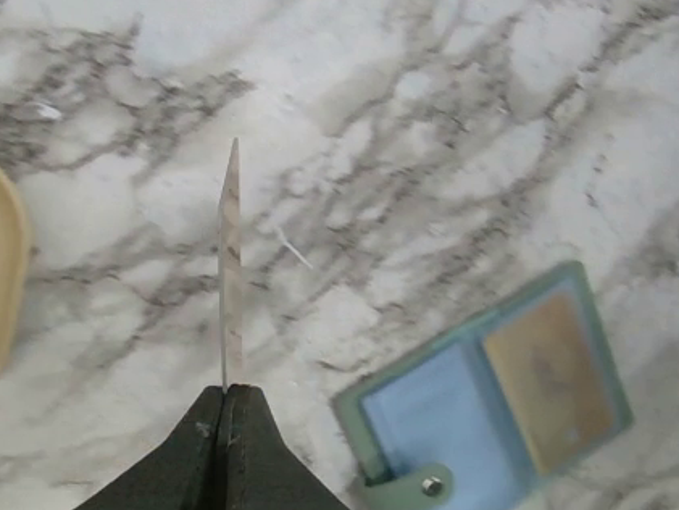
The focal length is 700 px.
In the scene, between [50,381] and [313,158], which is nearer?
[50,381]

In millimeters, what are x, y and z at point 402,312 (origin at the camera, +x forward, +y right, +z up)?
(353, 30, -29)

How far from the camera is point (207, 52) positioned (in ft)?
1.033

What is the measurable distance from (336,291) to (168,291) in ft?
0.267

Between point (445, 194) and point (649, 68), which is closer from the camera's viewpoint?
point (445, 194)

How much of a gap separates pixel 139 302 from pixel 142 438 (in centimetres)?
6.0

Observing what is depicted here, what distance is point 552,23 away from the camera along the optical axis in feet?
1.300

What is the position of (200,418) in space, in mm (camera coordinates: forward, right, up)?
(117, -24, -28)

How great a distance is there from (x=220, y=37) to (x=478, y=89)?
5.40 inches

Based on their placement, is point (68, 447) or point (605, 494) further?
point (605, 494)

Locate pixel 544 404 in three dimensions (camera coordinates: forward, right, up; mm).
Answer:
(377, 107, -79)

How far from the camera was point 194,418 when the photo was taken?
0.117 m

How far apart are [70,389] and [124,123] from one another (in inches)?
4.60

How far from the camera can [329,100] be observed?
1.114 feet

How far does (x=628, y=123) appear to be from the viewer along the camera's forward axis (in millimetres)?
417

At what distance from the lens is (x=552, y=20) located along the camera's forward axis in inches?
15.61

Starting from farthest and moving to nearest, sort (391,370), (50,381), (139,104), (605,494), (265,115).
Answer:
1. (605,494)
2. (391,370)
3. (265,115)
4. (139,104)
5. (50,381)

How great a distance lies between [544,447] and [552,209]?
0.128m

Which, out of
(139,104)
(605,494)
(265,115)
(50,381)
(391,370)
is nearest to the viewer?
(50,381)

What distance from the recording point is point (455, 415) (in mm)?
353

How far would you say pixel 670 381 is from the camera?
42.9cm

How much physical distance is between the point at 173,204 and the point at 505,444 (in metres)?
0.207

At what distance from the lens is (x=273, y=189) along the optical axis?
0.326 metres
